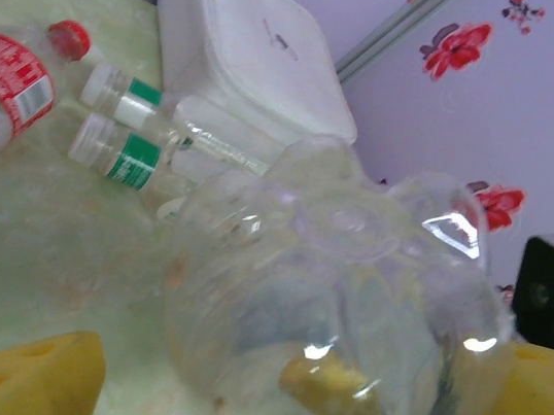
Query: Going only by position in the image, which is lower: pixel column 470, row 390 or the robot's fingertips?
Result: Pixel column 470, row 390.
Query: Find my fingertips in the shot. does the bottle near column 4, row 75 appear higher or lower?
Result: Higher.
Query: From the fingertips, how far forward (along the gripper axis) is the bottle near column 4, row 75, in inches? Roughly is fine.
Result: 7 inches.
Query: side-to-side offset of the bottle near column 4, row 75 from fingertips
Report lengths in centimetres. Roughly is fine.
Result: Left 17 centimetres.
